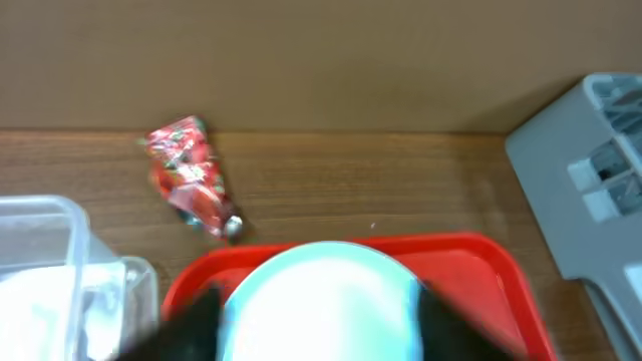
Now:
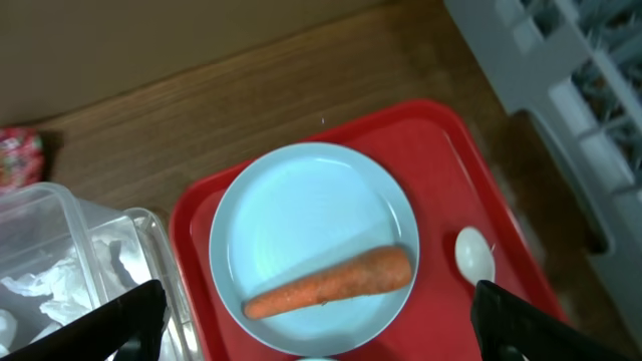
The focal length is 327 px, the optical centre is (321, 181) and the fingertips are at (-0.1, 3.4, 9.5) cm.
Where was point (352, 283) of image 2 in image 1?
out of view
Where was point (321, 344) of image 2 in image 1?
out of view
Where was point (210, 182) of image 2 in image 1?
[235, 253]
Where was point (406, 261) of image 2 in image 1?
out of view
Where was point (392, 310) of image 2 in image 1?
out of view
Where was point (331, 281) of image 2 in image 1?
out of view
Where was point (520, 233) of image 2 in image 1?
out of view
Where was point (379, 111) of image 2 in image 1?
[437, 233]
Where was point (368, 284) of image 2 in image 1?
out of view
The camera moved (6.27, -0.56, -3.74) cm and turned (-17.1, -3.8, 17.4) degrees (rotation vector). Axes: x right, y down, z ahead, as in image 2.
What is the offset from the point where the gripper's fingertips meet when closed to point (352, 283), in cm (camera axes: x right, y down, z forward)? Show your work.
In image 1: out of view, so can't triangulate
Depth ≈ 26.5 cm
Right of the camera = (x − centre x) × depth ÷ focal length = (352 − 321) × 26.5 ÷ 327 = 2.5 cm
Down from the camera = (y − centre y) × depth ÷ focal length = (283 − 181) × 26.5 ÷ 327 = 8.3 cm
Offset = (right, down, depth) − fingertips = (2.5, 8.3, 26.5) − (-0.1, 3.4, 9.5) = (2.6, 4.9, 17.0) cm
Between the fingers? no
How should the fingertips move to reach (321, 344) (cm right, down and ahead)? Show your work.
In image 1: out of view, so can't triangulate
Depth ≈ 27.8 cm
Right of the camera = (x − centre x) × depth ÷ focal length = (321 − 321) × 27.8 ÷ 327 = 0.0 cm
Down from the camera = (y − centre y) × depth ÷ focal length = (344 − 181) × 27.8 ÷ 327 = 13.9 cm
Offset = (right, down, depth) − fingertips = (0.0, 13.9, 27.8) − (-0.1, 3.4, 9.5) = (0.1, 10.5, 18.3) cm
Between the fingers? no
